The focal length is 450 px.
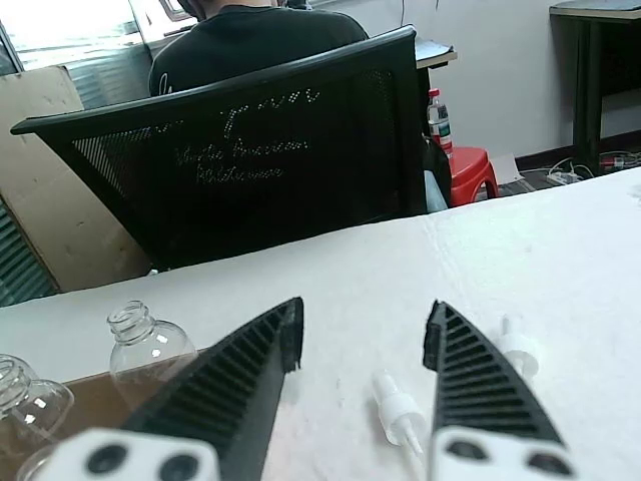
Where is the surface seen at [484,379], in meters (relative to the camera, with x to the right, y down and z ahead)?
(0.033, 0.029, 0.096)

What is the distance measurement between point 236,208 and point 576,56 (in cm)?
229.6

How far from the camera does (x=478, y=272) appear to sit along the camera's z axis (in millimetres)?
379

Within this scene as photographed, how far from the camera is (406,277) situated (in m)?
0.39

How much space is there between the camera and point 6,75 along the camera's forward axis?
1.22 meters

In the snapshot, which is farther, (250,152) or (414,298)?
(250,152)

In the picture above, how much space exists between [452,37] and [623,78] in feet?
2.78

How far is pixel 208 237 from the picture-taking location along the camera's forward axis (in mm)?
675

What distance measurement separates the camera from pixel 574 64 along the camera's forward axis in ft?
7.48

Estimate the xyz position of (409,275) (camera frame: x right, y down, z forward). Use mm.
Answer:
(70, 30, 395)

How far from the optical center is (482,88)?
2.32m

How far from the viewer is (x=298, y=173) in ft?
1.97

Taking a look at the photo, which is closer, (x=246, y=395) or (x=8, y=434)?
(x=246, y=395)

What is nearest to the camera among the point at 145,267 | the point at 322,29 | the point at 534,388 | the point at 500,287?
the point at 534,388

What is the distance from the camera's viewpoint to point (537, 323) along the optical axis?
12.36 inches

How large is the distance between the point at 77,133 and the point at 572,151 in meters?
2.56

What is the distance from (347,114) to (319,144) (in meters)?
0.05

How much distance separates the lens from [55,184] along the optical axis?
131.3cm

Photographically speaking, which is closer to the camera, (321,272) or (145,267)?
(321,272)

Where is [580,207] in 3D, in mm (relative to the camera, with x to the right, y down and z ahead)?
(238, -31, 431)

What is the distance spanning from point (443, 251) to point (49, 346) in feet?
1.22

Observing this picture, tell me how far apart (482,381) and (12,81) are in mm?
1518

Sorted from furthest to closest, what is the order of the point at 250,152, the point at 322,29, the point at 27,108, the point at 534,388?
the point at 27,108 > the point at 322,29 > the point at 250,152 > the point at 534,388
